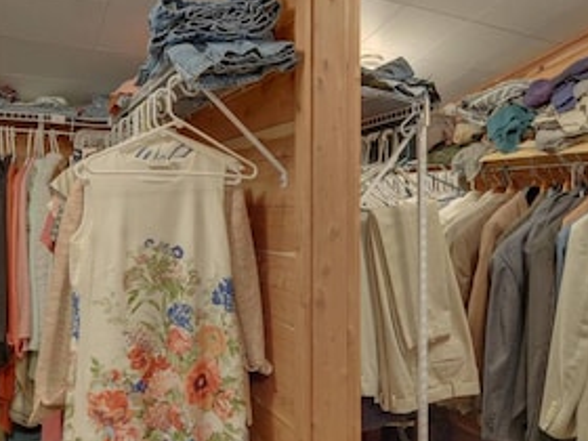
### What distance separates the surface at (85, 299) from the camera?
1069 mm

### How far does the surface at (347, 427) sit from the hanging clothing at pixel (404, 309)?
393 mm

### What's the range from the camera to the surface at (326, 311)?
1083 mm

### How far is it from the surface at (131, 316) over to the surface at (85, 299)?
90 mm

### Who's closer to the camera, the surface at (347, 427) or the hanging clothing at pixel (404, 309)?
The surface at (347, 427)

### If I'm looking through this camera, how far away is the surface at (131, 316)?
1085 mm

